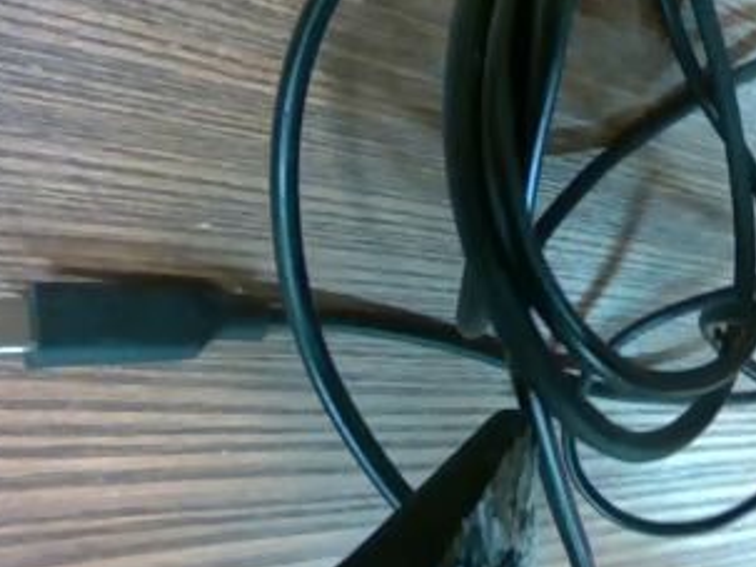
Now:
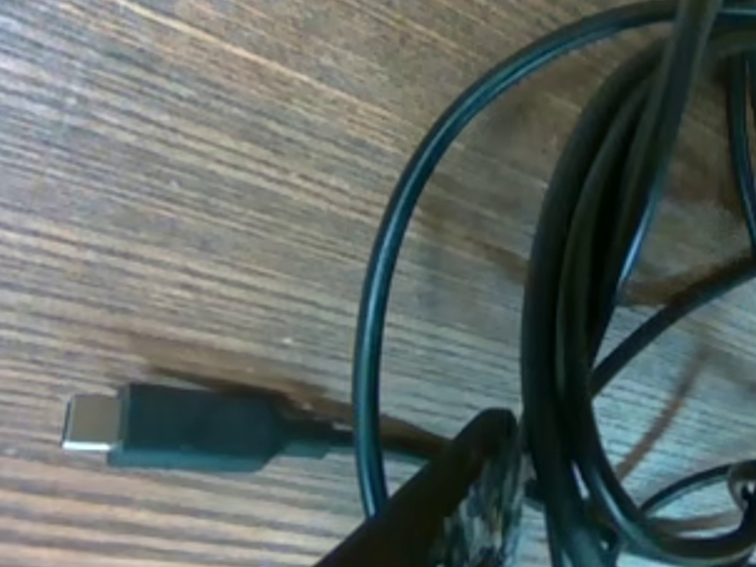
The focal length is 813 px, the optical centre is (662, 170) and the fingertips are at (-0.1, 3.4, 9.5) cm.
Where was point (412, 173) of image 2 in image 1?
[308, 33]
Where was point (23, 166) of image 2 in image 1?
out of view
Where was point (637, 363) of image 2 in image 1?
[576, 213]
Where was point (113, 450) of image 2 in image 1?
[29, 352]
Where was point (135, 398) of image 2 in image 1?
[44, 301]
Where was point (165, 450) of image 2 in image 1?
[88, 348]
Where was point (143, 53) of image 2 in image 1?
out of view
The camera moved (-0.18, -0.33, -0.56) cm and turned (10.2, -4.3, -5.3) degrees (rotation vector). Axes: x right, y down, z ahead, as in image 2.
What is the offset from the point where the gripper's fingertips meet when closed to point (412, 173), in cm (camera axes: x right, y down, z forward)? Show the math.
Same point in image 1: (308, 33)
Lens distortion: small, but the shift is too small to rely on once the turn is undone
Estimated depth ≈ 12.7 cm
Right of the camera = (x - centre x) × depth / focal length = (412 - 662) × 12.7 / 813 = -3.9 cm
Down from the camera = (y - centre y) × depth / focal length = (173 - 170) × 12.7 / 813 = 0.0 cm
From the fingertips = (right, down, depth) - fingertips = (-3.9, 0.0, 12.7) - (-0.1, 3.4, 9.5) = (-3.8, -3.4, 3.2) cm
Between the fingers? no
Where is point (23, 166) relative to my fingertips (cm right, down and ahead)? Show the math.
Same point in image 1: out of view, so can't triangulate
Estimated depth ≈ 10.9 cm
Right of the camera = (x - centre x) × depth / focal length = (23 - 662) × 10.9 / 813 = -8.6 cm
Down from the camera = (y - centre y) × depth / focal length = (166 - 170) × 10.9 / 813 = -0.1 cm
From the fingertips = (right, down, depth) - fingertips = (-8.6, -0.1, 10.9) - (-0.1, 3.4, 9.5) = (-8.5, -3.5, 1.4) cm
Between the fingers? no
